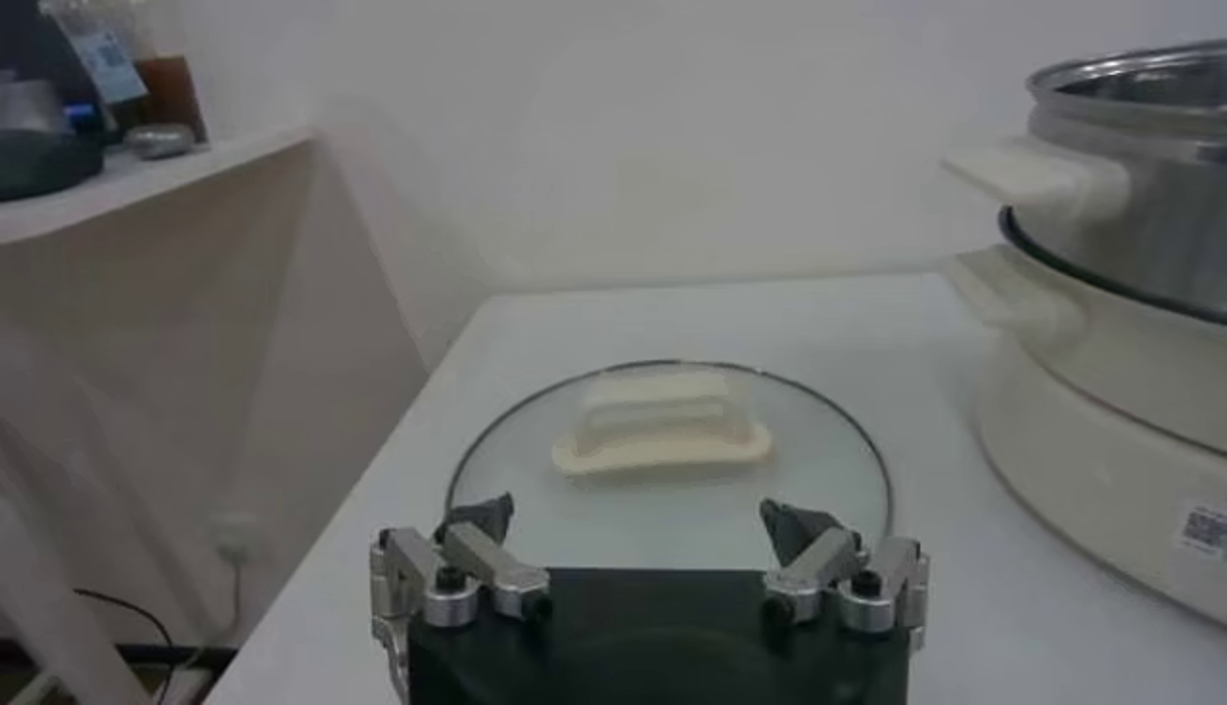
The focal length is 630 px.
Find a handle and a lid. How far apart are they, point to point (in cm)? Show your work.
Handle: pixel (1066, 184), depth ≈ 25.8 cm
Lid: pixel (654, 514), depth ≈ 39.5 cm
Gap across the image ≈ 23.5 cm
Depth gap = 39.5 - 25.8 = 13.7 cm
Straight-line distance = √(gap across the image² + depth gap²) = √(23.5² + 13.7²) = 27.2 cm
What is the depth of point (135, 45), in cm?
53.8
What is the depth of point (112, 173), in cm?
48.8
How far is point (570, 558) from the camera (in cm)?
37.3
